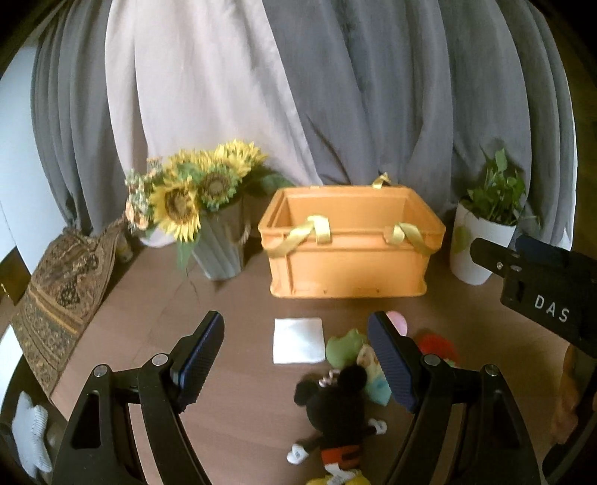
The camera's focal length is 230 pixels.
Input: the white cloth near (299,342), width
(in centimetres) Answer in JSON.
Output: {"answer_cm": 7.7}
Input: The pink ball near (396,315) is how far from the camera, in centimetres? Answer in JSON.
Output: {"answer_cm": 31.7}
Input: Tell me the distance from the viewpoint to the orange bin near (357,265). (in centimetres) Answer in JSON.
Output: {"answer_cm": 36.2}
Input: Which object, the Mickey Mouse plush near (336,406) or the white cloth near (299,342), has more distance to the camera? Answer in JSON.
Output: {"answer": "white cloth"}
